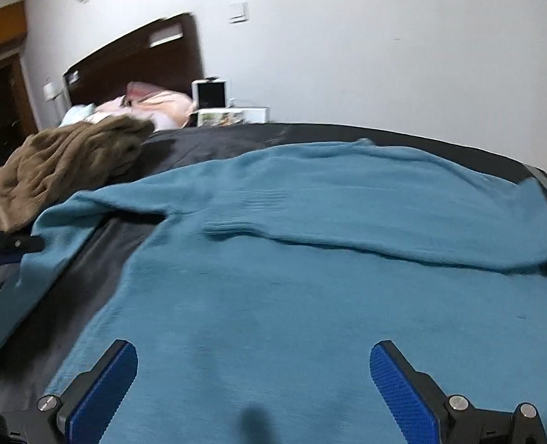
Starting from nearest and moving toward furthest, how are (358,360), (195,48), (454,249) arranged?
(358,360) < (454,249) < (195,48)

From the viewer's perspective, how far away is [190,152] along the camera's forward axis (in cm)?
47.5

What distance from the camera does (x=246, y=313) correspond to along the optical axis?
7.23 inches

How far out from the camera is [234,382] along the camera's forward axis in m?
0.142

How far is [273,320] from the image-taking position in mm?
178

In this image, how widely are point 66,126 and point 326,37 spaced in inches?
34.79

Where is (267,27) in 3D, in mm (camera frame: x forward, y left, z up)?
(947, 7, 781)

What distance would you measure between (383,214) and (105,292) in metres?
0.268

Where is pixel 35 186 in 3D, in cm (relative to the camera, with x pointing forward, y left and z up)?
(30.3, 33.7, 6.5)

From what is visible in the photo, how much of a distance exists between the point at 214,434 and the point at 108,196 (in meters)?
0.280

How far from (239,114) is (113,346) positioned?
0.959m

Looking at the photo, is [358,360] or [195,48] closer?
[358,360]

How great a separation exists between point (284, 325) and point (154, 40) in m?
1.588

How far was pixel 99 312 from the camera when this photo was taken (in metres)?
0.187

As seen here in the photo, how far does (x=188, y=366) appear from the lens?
0.496 feet

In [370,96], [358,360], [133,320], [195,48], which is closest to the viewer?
[358,360]

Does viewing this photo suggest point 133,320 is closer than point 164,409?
No

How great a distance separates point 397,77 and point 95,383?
41.31 inches

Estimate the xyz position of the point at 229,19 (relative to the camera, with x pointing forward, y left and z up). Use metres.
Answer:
(0.992, 0.164, 0.883)

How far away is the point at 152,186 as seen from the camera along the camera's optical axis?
12.53 inches

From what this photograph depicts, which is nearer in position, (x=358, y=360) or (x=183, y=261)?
(x=358, y=360)

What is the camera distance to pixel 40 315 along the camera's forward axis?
0.621 ft

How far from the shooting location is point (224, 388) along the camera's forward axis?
139 millimetres
